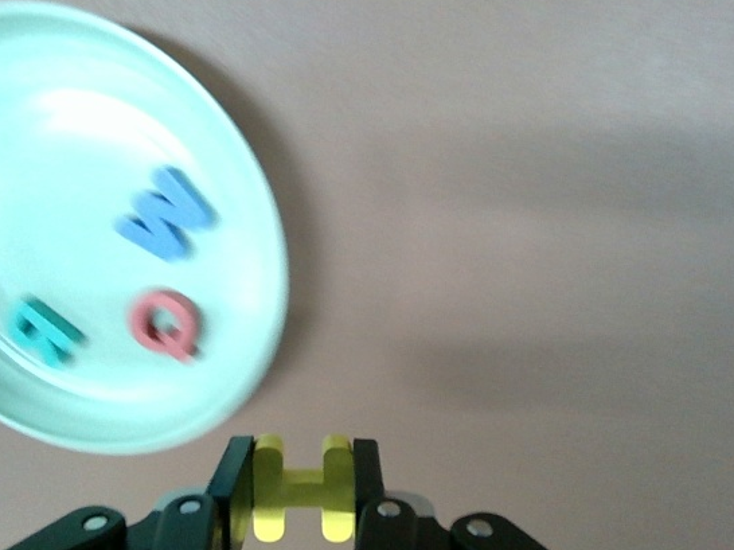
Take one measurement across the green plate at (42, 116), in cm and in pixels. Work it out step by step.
Real span: about 19.5 cm
Edge pixels: (94, 16), (94, 451)
Apparent span = 451 - 16 = 435 px
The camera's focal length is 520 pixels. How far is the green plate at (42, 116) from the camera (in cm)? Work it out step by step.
Distance from the camera = focal length * real span / apparent span = 520 * 19.5 / 435 = 23.3 cm
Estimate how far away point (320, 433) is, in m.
0.27
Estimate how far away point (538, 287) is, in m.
0.23
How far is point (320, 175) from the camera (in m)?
0.23
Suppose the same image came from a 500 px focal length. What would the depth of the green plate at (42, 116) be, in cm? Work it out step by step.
Distance from the camera = focal length * real span / apparent span = 500 * 19.5 / 435 = 22.4 cm
